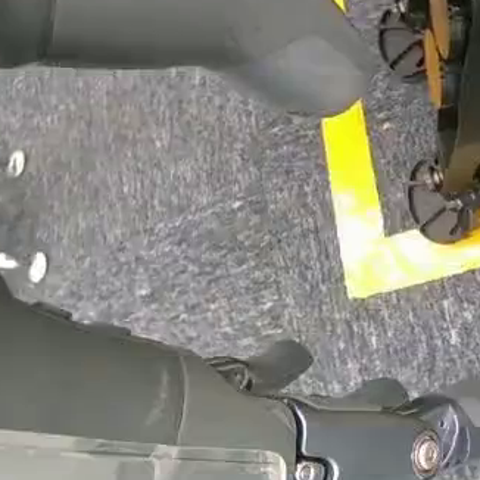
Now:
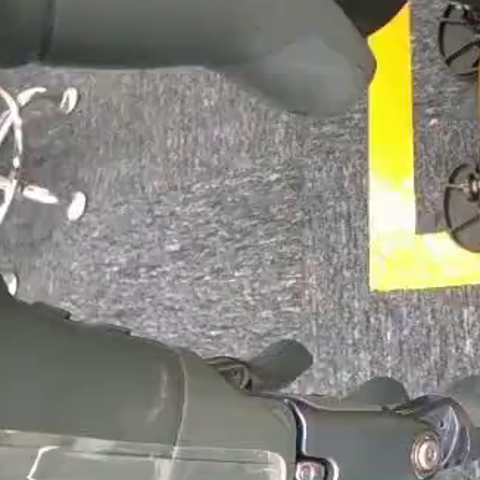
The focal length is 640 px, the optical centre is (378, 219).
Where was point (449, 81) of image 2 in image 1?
[396, 84]
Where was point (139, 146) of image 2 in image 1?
[95, 197]
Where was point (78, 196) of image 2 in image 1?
[38, 257]
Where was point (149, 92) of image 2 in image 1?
[98, 141]
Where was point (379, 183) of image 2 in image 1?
[341, 194]
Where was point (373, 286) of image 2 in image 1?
[351, 294]
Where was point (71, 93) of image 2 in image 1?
[18, 156]
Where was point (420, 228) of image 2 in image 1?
[388, 231]
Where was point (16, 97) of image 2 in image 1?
out of view
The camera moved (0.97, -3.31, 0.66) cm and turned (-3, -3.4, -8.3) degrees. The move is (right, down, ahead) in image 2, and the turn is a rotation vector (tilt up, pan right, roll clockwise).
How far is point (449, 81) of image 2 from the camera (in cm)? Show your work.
Same point in image 1: (396, 84)
Lens distortion: small
Corrected for the turn = (396, 84) rotated by (3, 3.4, 8.3) degrees = (457, 55)
Parallax in y = 55 - 81 = -26 px
Pixels from centre = 55 - 219 = -164 px
Depth = (focal length * move down - pixels from centre * move ahead) / parallax = (640 * (-3.31) - (-164) * 0.66) / (-26) = (-2118.4 - (-108.24)) / (-26) = -2010.16 / (-26) = 77.3 cm
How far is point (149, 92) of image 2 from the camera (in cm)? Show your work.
Same point in image 1: (98, 141)
Lens distortion: small
Corrected for the turn = (98, 141) rotated by (3, 3.4, 8.3) degrees = (156, 73)
Parallax in y = 73 - 92 = -19 px
Pixels from centre = 73 - 219 = -146 px
Depth = (focal length * move down - pixels from centre * move ahead) / parallax = (640 * (-3.31) - (-146) * 0.66) / (-19) = (-2118.4 - (-96.36)) / (-19) = -2022.04 / (-19) = 106.4 cm
